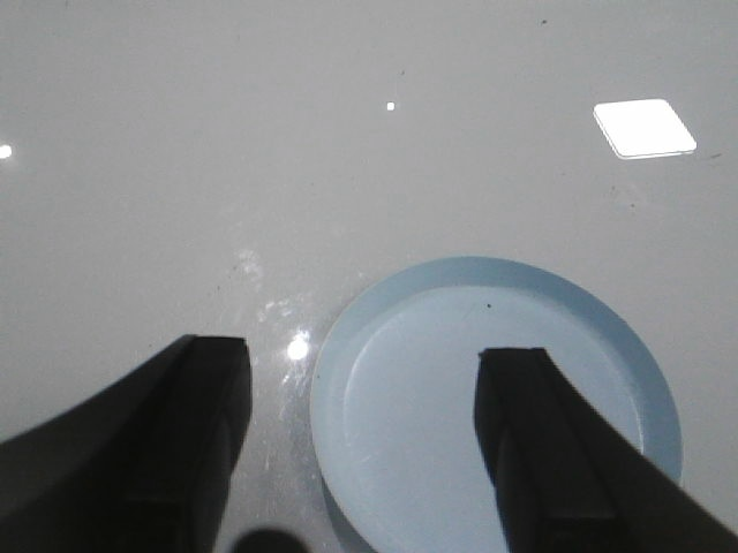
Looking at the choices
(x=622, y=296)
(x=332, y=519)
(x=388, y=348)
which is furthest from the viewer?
(x=622, y=296)

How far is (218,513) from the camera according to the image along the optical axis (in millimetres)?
89

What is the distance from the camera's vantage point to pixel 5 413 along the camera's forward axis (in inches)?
11.95

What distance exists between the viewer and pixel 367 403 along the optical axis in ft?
1.005

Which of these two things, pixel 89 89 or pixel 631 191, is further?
pixel 89 89

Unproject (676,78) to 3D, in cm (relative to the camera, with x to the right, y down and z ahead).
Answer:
(26.6, -14.9, 49.5)

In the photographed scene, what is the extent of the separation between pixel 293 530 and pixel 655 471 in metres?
0.227

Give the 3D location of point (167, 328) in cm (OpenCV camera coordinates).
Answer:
(-12.0, 4.6, 33.7)

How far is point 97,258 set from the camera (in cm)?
37.2

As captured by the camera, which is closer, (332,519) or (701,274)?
(332,519)

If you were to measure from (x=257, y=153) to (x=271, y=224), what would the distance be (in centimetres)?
7.6

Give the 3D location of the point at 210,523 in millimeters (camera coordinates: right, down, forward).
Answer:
(-24, 40, 84)

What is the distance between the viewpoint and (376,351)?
0.326m

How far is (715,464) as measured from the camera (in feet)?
0.933

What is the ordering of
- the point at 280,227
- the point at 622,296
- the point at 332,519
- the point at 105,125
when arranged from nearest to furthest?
the point at 332,519 → the point at 622,296 → the point at 280,227 → the point at 105,125

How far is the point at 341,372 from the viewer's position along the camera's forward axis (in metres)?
0.318

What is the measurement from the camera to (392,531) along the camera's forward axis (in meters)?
0.266

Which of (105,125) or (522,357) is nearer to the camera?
(522,357)

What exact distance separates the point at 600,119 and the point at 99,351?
1.319ft

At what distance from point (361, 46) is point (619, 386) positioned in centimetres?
37.5

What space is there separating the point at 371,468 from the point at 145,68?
0.409 m

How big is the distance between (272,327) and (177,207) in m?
0.126

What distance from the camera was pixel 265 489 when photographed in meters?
0.279
